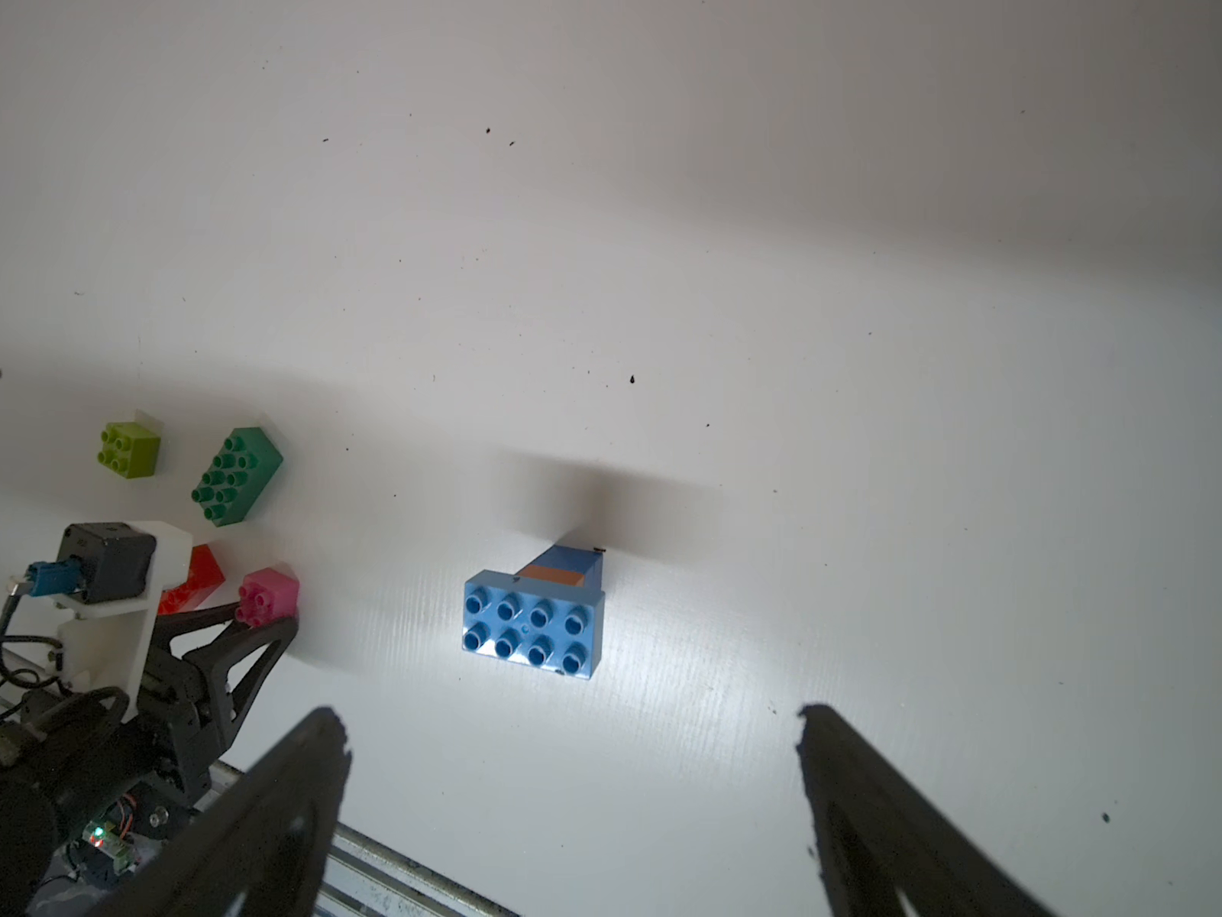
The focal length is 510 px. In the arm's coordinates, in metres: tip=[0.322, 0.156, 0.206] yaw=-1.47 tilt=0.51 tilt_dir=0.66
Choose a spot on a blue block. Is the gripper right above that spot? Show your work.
Blue block: pixel (534, 622)
Going straight down, the gripper lands at: (665, 538)
Offset right in the picture ≈ -0.049 m
Offset up in the picture ≈ -0.024 m
Picture right, in the arm's axes = (cos(yaw), sin(yaw)) = (cos(-1.47), sin(-1.47)) = (0.101, -0.995)
Picture up, in the arm's axes = (-sin(yaw), cos(yaw)) = (0.995, 0.101)
Move = offset right * picture right + offset up * picture up = -0.049 * (0.101, -0.995) + (-0.024) * (0.995, 0.101) = (-0.029, 0.046) m
Target = tip + move = (0.322, 0.156) + (-0.029, 0.046) = (0.293, 0.202) m
Distance to move = sqrt((-0.029)^2 + 0.046^2) = 0.054 m
Lined up (within 0.02 m)? 0.054 >= 0.02, so no
